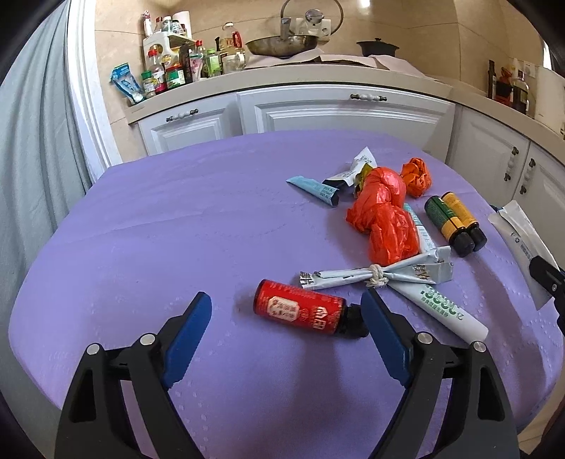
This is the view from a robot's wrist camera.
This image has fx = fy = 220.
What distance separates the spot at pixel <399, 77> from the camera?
Around 49.4 centimeters.

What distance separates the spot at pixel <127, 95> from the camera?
Around 45.8 centimeters.

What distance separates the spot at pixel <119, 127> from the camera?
Around 50.2 centimeters.

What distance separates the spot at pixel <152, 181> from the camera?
Around 32.6 centimeters.

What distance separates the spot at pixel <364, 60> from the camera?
Around 53.6 centimeters.

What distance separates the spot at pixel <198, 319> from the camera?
Around 9.4 centimeters.

